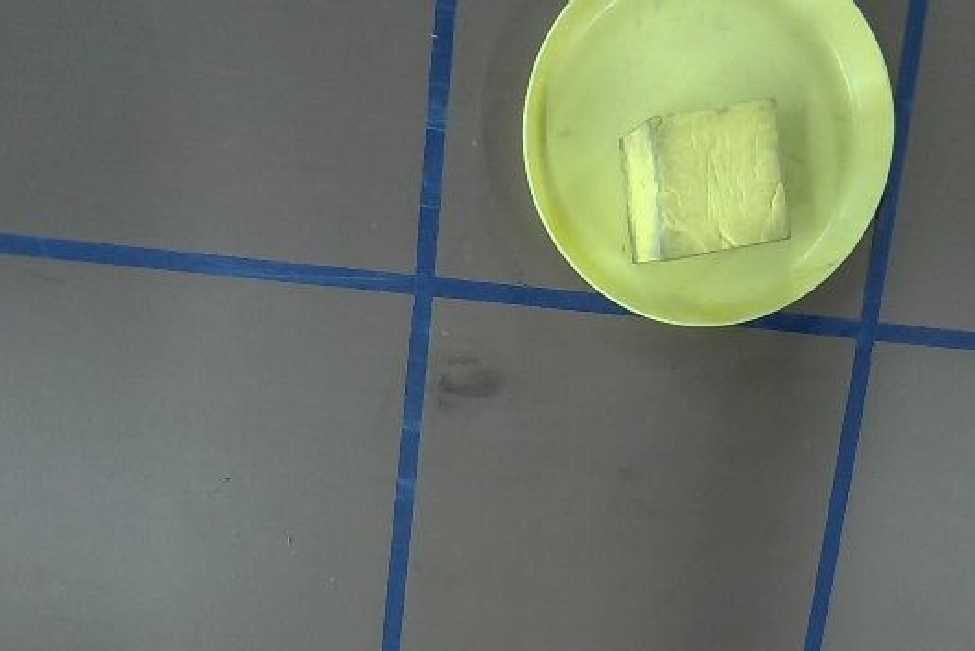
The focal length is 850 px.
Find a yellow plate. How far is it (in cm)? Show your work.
Location: (622, 63)
Endpoints: (526, 163), (889, 163)
Size in the image = 889 - 526 = 363 px
Actual size ≈ 18.0 cm
Depth = focal length × actual size / size in the image = 850 × 18.0 / 363 = 42.1 cm
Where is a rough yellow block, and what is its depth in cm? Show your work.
Location: (704, 185)
Endpoints: (627, 190), (780, 171)
Size in the image = √((780 - 627)² + (190 - 171)²) = 154 px
Actual size ≈ 7.2 cm
Depth = focal length × actual size / size in the image = 850 × 7.2 / 154 = 39.7 cm
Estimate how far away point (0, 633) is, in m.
0.448
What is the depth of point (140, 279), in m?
0.422
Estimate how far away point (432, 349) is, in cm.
43.9
